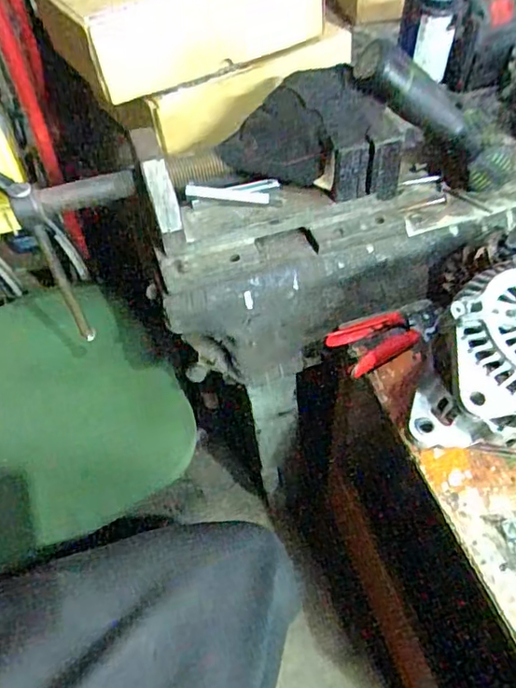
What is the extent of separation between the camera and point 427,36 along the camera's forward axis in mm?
712

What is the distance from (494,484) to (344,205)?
310mm

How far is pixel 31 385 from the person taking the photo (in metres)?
0.845

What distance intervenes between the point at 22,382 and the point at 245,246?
0.454m

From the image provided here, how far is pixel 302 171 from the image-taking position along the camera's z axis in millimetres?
589

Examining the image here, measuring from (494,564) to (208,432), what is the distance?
0.682 meters

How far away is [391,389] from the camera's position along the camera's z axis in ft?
1.884

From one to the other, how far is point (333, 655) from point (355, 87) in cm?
77.7

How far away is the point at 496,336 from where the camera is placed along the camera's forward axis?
43.8cm

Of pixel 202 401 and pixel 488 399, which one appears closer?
pixel 488 399

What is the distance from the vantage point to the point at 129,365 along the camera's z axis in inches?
31.88

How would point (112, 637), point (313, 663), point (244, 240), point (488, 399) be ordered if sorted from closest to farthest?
point (112, 637) → point (488, 399) → point (244, 240) → point (313, 663)

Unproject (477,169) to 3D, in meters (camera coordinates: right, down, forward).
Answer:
(0.230, -0.182, 0.608)

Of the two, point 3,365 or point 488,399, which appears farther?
point 3,365

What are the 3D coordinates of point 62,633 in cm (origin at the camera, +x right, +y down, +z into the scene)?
(-12.7, 18.8, 36.5)

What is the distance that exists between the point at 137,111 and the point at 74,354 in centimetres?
35.5

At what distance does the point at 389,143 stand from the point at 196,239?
20.8 cm

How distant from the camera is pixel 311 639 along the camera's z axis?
0.861m

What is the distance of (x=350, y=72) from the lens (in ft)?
1.997

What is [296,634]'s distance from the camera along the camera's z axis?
866 millimetres

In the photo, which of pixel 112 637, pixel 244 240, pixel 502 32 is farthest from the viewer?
pixel 502 32

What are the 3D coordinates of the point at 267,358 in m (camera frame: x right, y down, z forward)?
(0.011, 0.018, 0.647)

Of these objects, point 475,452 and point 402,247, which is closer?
point 475,452
